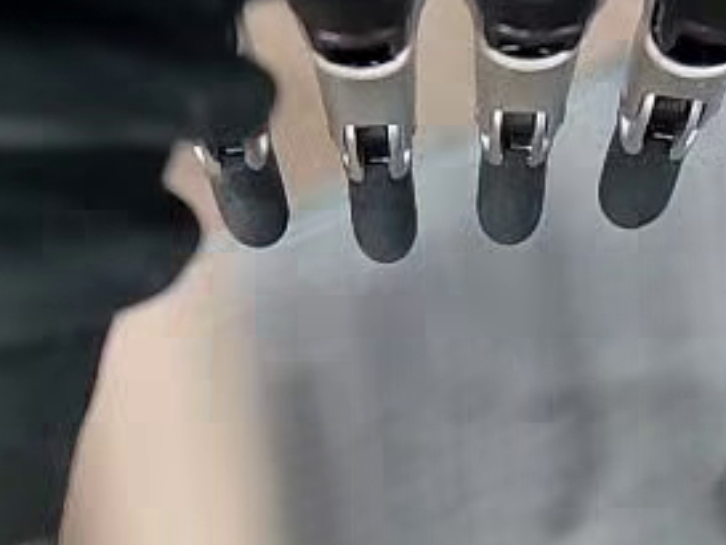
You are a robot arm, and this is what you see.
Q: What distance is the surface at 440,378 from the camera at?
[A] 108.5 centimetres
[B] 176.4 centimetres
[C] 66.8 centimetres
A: C
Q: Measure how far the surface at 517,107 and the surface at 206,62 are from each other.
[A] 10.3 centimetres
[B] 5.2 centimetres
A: A
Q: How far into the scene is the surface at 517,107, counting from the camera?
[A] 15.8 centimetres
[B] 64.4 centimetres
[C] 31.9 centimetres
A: A
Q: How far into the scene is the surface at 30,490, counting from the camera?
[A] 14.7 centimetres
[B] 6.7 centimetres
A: B
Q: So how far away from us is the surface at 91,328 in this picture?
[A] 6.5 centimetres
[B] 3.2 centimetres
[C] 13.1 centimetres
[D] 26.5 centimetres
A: A
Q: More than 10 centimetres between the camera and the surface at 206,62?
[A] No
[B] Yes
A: A
